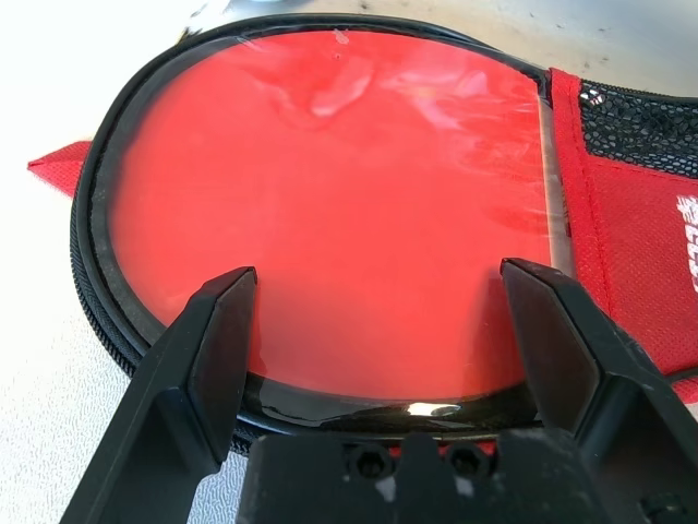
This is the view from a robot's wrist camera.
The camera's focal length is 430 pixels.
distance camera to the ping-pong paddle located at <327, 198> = 13.7 centimetres
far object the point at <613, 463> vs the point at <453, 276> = The point at <453, 276>
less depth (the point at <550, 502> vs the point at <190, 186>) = The point at <550, 502>
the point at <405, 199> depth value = 13.7 centimetres
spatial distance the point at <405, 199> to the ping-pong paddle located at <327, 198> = 2.5 centimetres
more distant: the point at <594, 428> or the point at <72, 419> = The point at <72, 419>
